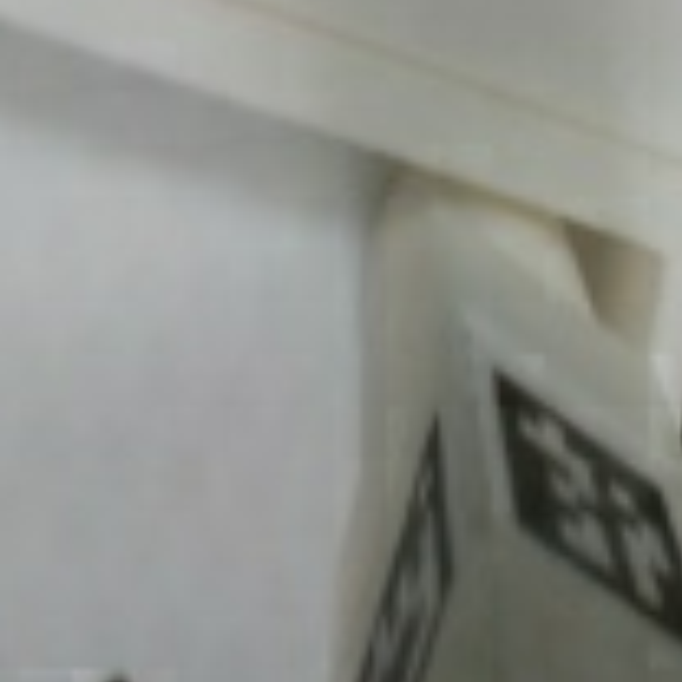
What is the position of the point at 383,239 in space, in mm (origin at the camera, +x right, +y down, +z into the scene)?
(6, -9, 156)

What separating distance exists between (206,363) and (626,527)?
8.5 centimetres

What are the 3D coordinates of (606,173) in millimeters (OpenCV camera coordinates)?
(35, -12, 133)

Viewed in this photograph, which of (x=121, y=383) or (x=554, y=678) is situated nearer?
(x=554, y=678)

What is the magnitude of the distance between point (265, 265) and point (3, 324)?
3.9cm

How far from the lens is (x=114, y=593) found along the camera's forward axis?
0.177 metres

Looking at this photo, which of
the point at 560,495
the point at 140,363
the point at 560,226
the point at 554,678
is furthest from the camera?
the point at 140,363

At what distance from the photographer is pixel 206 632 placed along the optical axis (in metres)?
0.179

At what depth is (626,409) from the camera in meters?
0.119

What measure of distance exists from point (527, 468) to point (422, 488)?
0.014 m

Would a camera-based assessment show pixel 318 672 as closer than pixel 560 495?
No

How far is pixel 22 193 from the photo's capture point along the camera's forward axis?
0.535ft

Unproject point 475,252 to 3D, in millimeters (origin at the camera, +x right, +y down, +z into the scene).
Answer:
(17, -6, 130)

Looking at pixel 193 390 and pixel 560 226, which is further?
pixel 193 390

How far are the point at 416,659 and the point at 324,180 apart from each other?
7.4 cm

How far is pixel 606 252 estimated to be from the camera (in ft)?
0.470

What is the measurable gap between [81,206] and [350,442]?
4.6 cm

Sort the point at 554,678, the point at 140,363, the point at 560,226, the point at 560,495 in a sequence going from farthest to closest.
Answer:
the point at 140,363 > the point at 560,226 > the point at 560,495 > the point at 554,678

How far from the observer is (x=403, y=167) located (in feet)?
0.523

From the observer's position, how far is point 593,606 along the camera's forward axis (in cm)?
8.6

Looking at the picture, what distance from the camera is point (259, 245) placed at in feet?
0.539

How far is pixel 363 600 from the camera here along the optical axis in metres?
0.102
